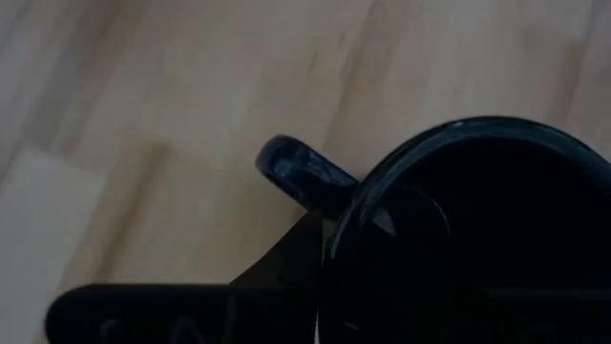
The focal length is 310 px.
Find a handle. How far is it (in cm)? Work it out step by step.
Location: (305, 174)
Endpoints: (291, 196), (320, 154)
Apparent span = sqrt((320 - 291)^2 + (196 - 154)^2) = 51 px
True span: about 1.7 cm
Distance = focal length * true span / apparent span = 310 * 1.7 / 51 = 10.3 cm
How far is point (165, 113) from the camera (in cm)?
15.7
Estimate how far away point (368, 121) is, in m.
0.17
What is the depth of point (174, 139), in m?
0.16
